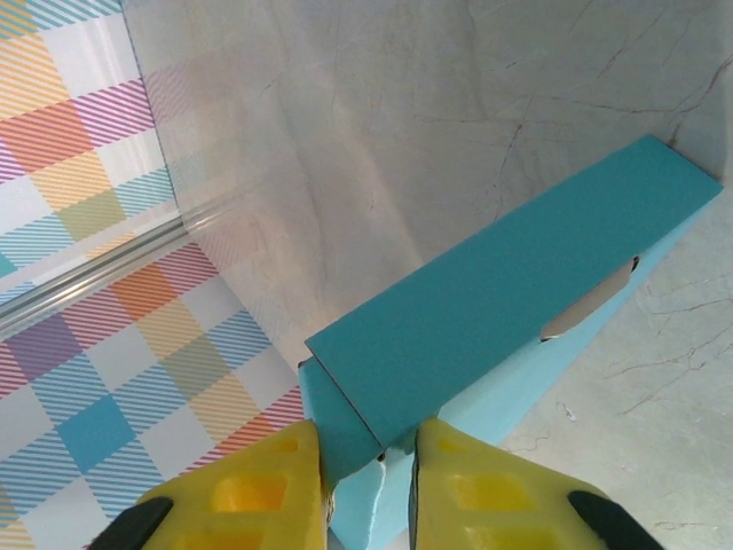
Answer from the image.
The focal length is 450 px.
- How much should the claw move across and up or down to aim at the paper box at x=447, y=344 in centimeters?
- 1.7 cm right / 1.5 cm up
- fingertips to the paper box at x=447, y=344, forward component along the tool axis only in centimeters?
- 1.5 cm
